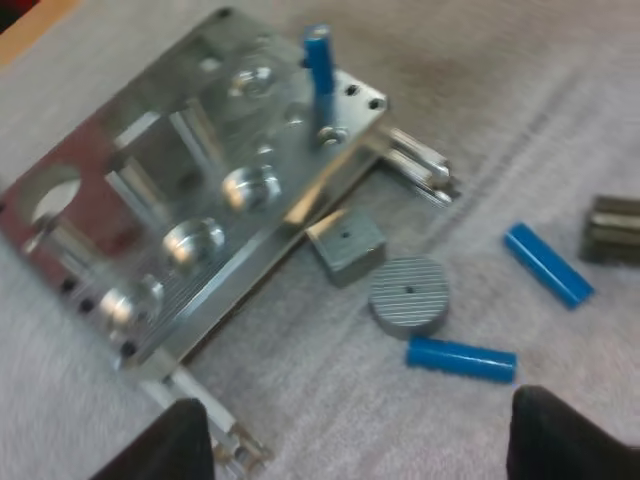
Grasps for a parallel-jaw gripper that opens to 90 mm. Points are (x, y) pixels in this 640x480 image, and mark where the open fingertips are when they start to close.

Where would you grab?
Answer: [[407, 382], [453, 264]]

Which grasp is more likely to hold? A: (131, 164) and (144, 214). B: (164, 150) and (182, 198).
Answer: A

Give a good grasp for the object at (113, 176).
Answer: [[119, 213], [154, 166]]

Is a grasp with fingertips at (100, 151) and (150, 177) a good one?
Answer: No

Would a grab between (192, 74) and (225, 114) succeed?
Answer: No

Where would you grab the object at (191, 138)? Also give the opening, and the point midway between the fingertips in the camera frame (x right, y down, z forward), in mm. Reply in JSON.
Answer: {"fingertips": [[163, 128], [235, 141]], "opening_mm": 57, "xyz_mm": [-91, -80, 417]}

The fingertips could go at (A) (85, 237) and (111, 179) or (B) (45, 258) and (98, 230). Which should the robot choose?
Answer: B

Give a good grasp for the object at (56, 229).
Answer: [[49, 269], [94, 223]]

